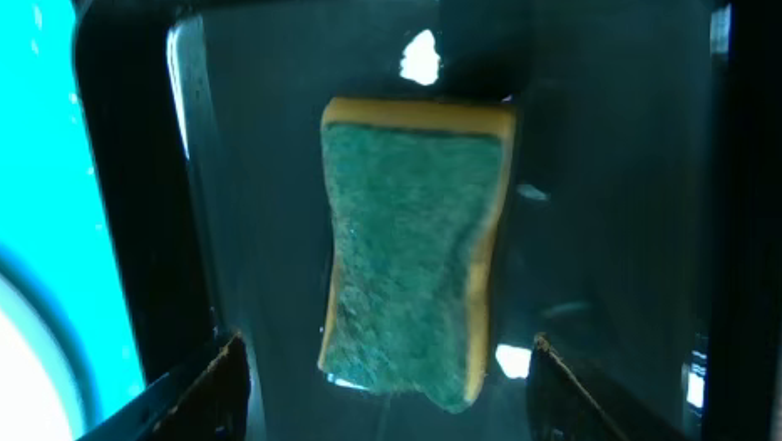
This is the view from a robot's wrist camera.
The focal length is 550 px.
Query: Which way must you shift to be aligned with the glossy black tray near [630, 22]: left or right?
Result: right
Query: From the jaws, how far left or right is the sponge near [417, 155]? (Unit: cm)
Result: 0.9 to the right
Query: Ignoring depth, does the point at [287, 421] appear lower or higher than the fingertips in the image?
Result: lower
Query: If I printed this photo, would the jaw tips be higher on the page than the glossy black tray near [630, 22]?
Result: no
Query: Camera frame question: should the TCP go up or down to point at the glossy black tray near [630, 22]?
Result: up
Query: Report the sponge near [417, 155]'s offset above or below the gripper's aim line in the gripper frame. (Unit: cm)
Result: 1.0 up
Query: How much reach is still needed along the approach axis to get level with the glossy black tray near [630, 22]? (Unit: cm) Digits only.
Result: 8.9
